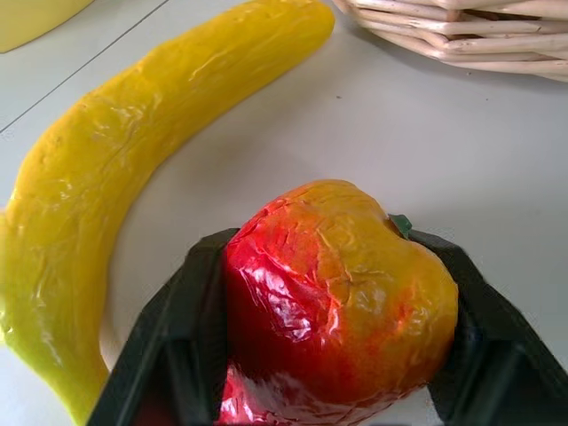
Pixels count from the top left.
The distance between the camera and the spot at column 88, row 285 comes out to 10.5 cm.
By my estimate, the spot at column 356, row 77 is 14.1 cm from the camera.
Looking through the camera, the spot at column 262, row 185 is about 12.9 cm away.
Seen from the camera, the spot at column 190, row 170 lies at a depth of 13.6 cm.
The camera is separated from the spot at column 72, row 367 by 9.5 cm.
